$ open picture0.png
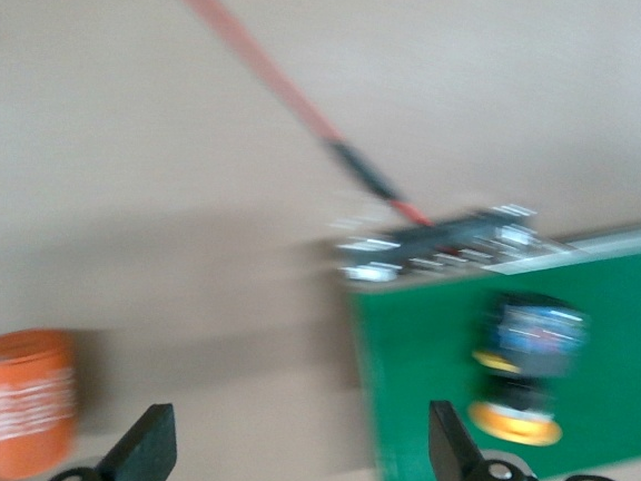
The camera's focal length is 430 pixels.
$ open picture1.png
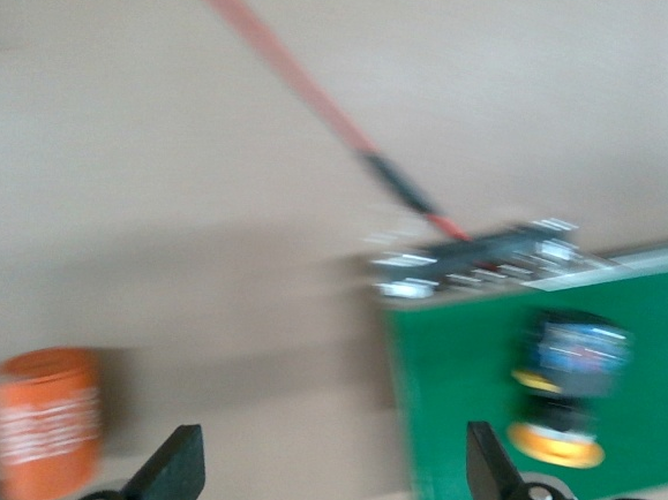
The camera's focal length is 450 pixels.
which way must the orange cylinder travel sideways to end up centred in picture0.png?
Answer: right
